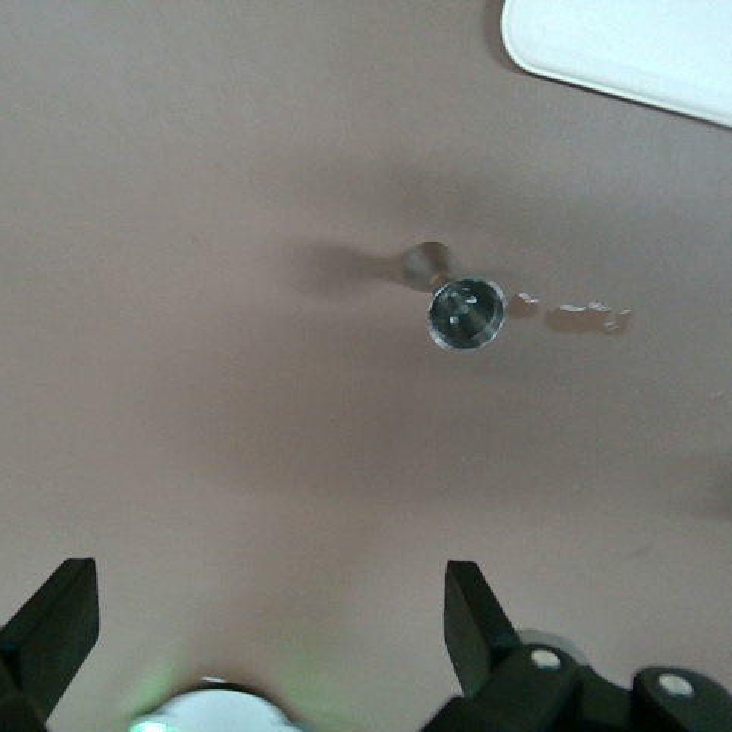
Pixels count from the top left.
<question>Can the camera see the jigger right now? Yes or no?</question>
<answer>yes</answer>
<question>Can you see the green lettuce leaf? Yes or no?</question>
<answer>no</answer>
